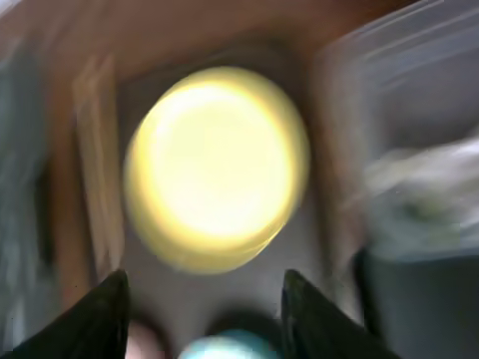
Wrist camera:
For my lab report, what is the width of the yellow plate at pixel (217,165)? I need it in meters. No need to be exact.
Best guess: 0.18m.

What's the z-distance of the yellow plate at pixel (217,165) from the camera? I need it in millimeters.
About 334mm.

